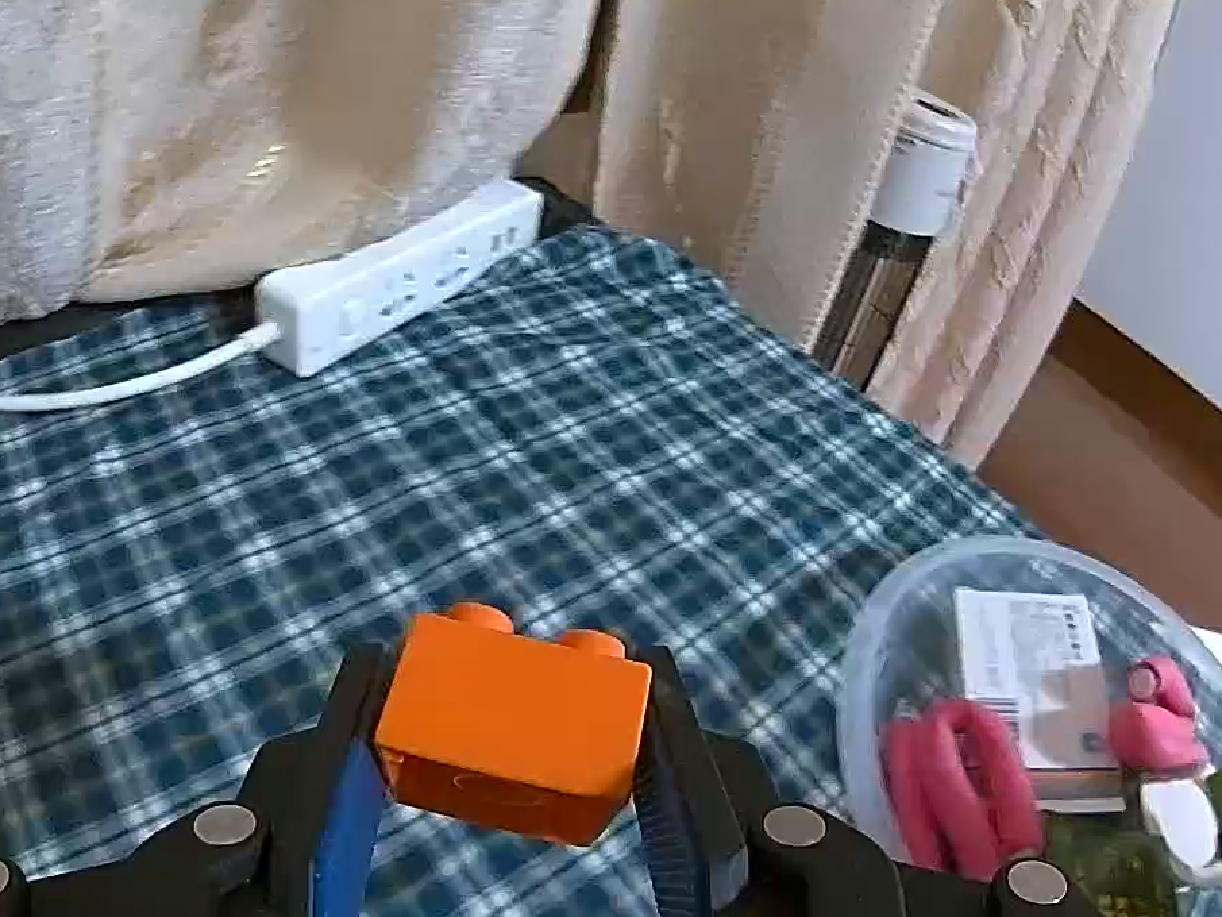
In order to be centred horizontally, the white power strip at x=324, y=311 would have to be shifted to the right.
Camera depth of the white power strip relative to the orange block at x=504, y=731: farther.
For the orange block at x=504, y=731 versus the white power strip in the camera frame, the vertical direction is down.
